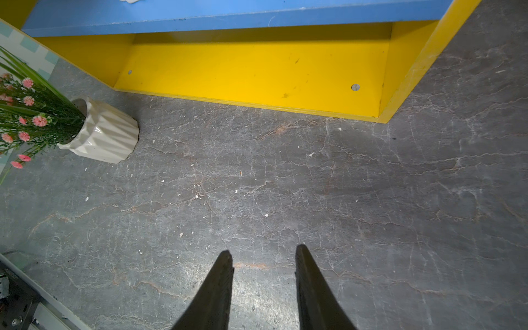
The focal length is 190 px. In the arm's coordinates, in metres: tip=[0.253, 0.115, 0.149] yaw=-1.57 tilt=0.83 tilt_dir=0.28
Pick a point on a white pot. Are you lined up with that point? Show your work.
White pot: pixel (105, 141)
Spot straight below the gripper: (293, 243)
Offset right in the picture ≈ -0.287 m
Offset up in the picture ≈ 0.134 m
Picture right, in the arm's axes = (cos(yaw), sin(yaw)) = (cos(-1.57), sin(-1.57)) = (0.001, -1.000)
Picture up, in the arm's axes = (-sin(yaw), cos(yaw)) = (1.000, 0.001)
Move = offset right × picture right + offset up × picture up = -0.287 × (0.001, -1.000) + 0.134 × (1.000, 0.001) = (0.134, 0.287) m
Goal = tip + move = (0.253, 0.115) + (0.134, 0.287) = (0.387, 0.402) m
Length of the move = √(0.134² + 0.287²) = 0.317 m
Lined up (within 0.02 m)? 0.317 ≥ 0.02, so no
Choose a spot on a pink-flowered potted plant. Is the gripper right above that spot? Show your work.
Pink-flowered potted plant: pixel (41, 120)
Spot straight below the gripper: (293, 243)
Offset right in the picture ≈ -0.258 m
Offset up in the picture ≈ 0.118 m
Picture right, in the arm's axes = (cos(yaw), sin(yaw)) = (cos(-1.57), sin(-1.57)) = (0.001, -1.000)
Picture up, in the arm's axes = (-sin(yaw), cos(yaw)) = (1.000, 0.001)
Move = offset right × picture right + offset up × picture up = -0.258 × (0.001, -1.000) + 0.118 × (1.000, 0.001) = (0.118, 0.258) m
Goal = tip + move = (0.253, 0.115) + (0.118, 0.258) = (0.371, 0.373) m
Length of the move = √(0.118² + 0.258²) = 0.284 m
Lined up (within 0.02 m)? 0.284 ≥ 0.02, so no
